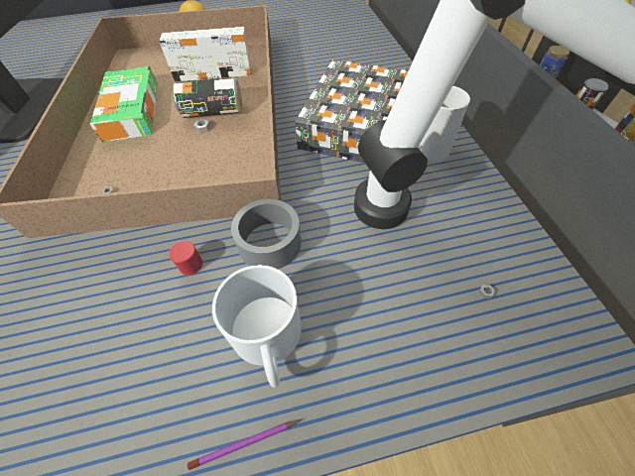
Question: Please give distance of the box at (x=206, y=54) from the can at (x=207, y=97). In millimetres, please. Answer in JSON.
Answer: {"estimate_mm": 160}

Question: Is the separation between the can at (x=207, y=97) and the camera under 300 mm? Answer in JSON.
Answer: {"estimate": false}

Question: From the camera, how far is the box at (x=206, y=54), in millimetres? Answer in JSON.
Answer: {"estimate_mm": 731}

